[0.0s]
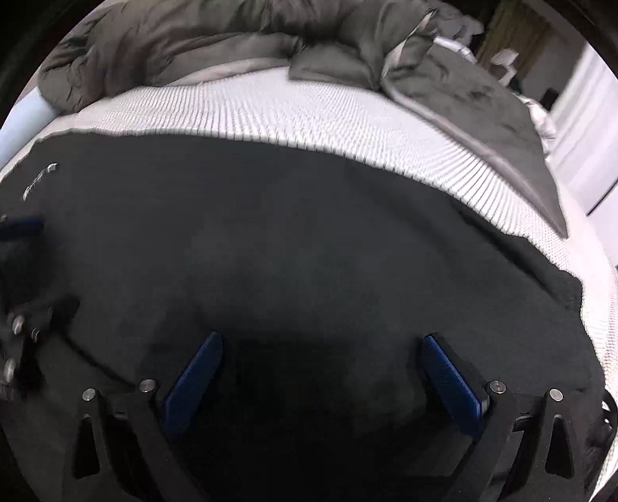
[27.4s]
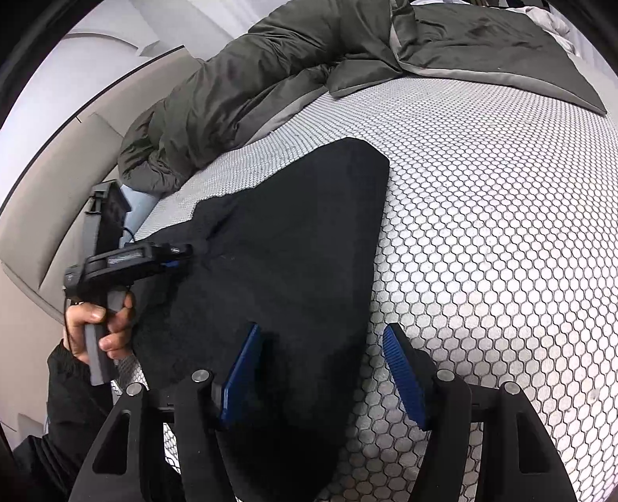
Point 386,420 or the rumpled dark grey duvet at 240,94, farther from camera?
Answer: The rumpled dark grey duvet at 240,94, I'd say.
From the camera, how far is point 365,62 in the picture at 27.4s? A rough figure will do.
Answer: Estimated at 48 cm.
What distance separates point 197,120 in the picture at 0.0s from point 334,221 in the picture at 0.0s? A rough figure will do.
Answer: 24 cm or so.
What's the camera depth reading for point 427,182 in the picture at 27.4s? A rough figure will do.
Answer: Looks like 20 cm.
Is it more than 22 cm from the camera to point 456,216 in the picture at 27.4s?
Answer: nope
